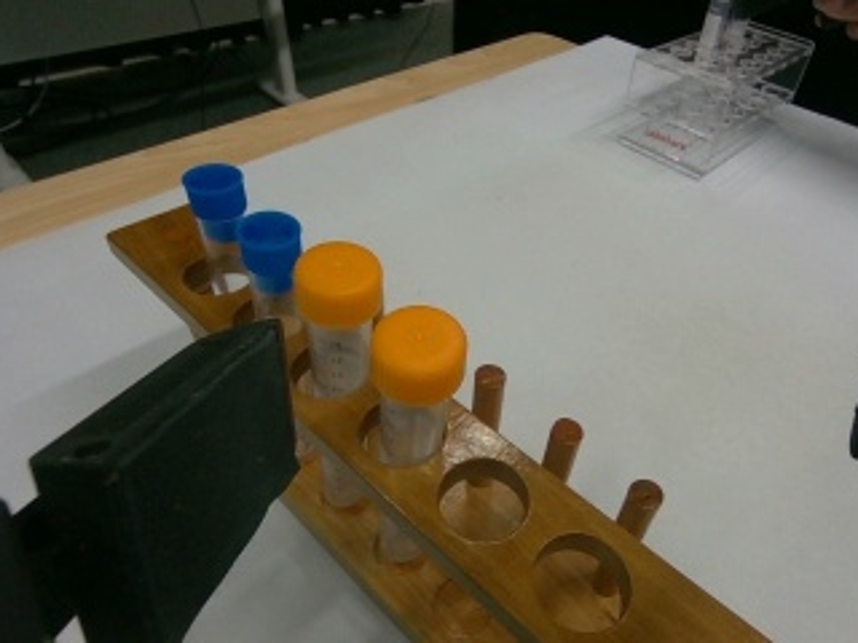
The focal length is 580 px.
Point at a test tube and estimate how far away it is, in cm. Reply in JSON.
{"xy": [210, 180], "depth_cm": 16.9}
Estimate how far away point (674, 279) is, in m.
0.354
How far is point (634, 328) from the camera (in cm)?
32.0
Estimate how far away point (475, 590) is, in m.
0.132
